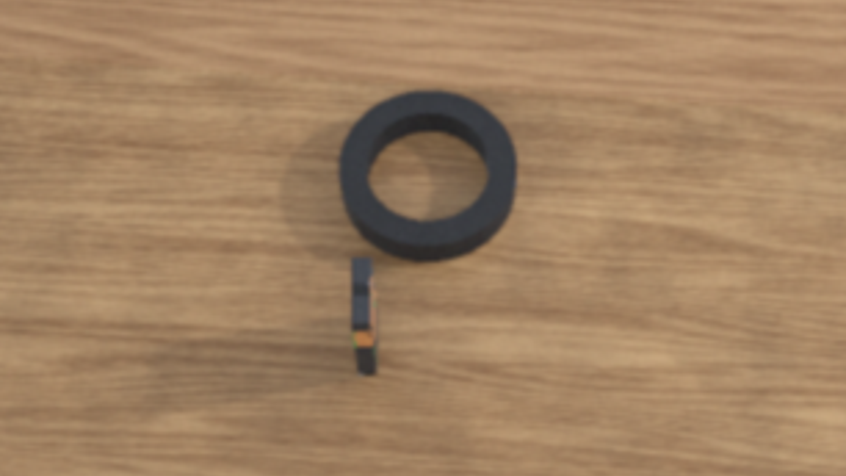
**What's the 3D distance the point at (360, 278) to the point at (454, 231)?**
~0.093 meters

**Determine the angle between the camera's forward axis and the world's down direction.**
~27 deg

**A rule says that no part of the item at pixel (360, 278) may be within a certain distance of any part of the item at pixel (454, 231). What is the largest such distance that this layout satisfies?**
~0.038 meters

